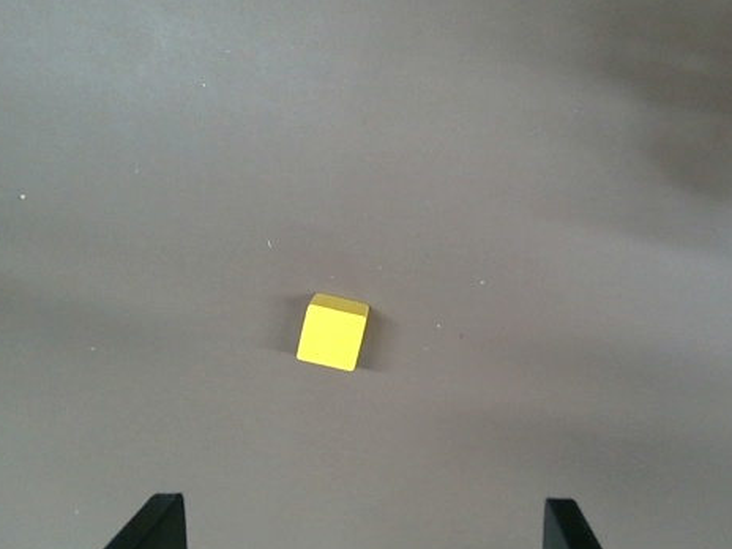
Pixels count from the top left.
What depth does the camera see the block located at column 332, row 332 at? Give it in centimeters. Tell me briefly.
Approximately 50.9 centimeters.
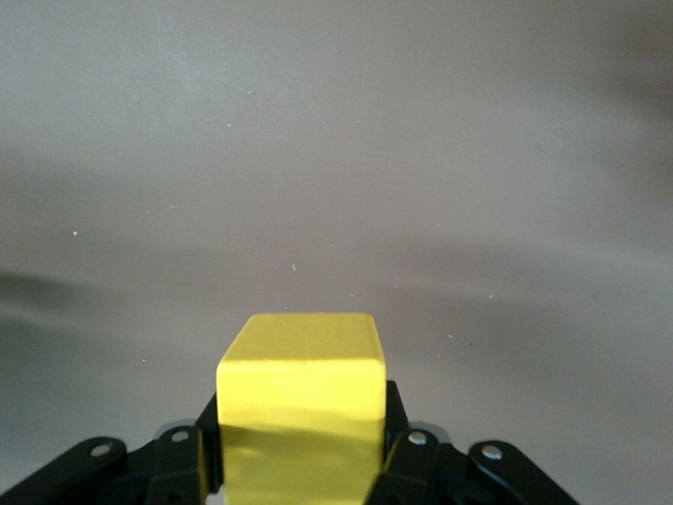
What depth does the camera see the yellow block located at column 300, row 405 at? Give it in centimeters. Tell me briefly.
Approximately 12.4 centimeters.
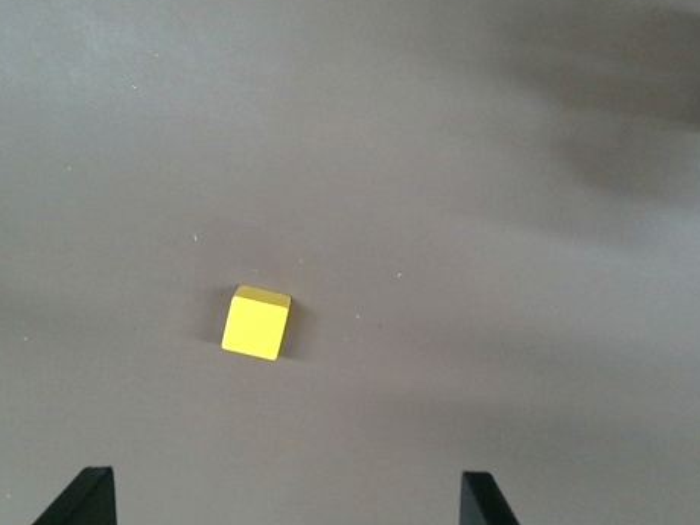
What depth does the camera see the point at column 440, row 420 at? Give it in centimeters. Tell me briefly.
Approximately 57.7 centimeters.
